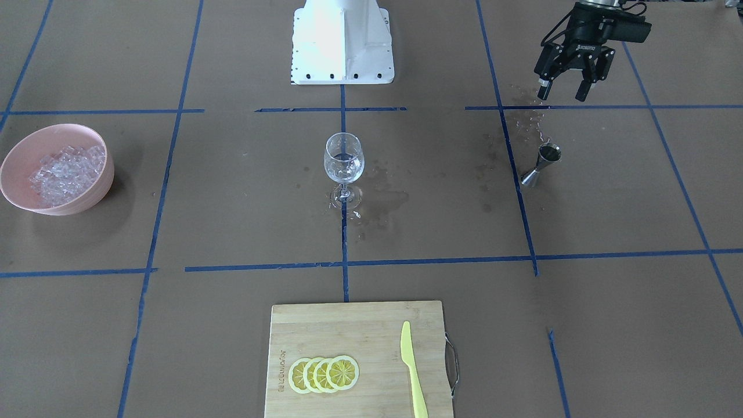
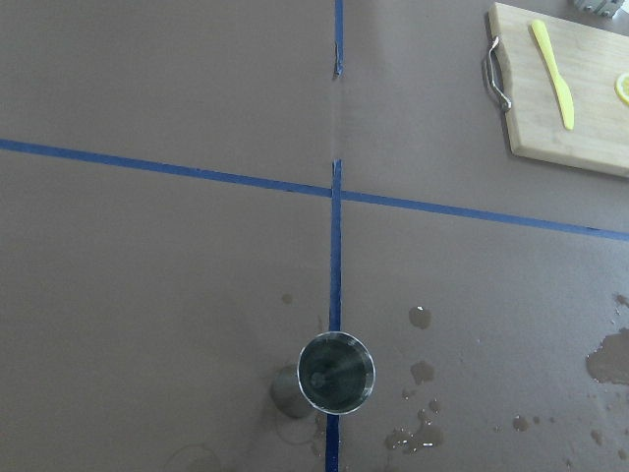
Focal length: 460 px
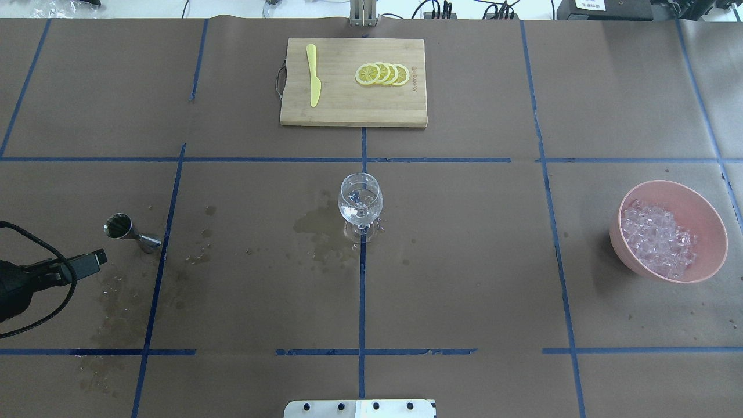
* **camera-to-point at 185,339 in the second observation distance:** 36.7 centimetres
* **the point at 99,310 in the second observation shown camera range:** 36.2 centimetres
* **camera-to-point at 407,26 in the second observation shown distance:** 57.8 centimetres
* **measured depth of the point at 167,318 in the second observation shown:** 37.1 centimetres
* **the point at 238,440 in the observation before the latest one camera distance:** 34.7 centimetres
